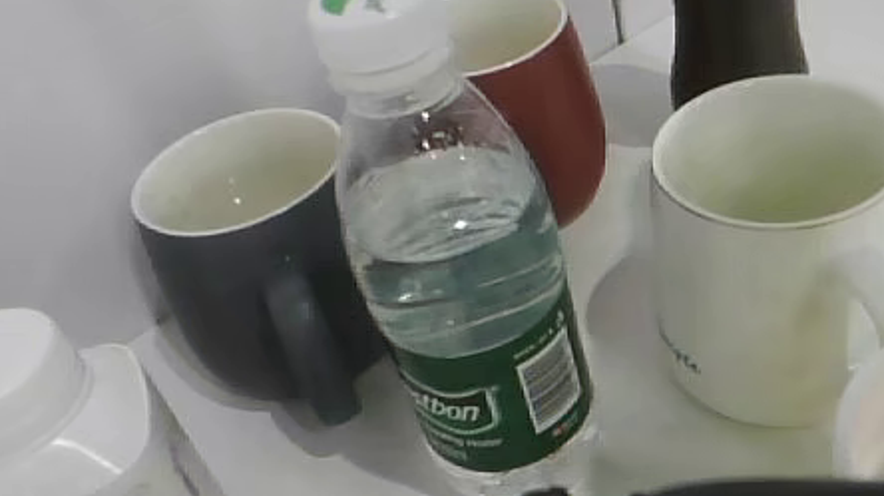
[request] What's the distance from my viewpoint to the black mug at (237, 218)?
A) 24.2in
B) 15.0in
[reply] B)
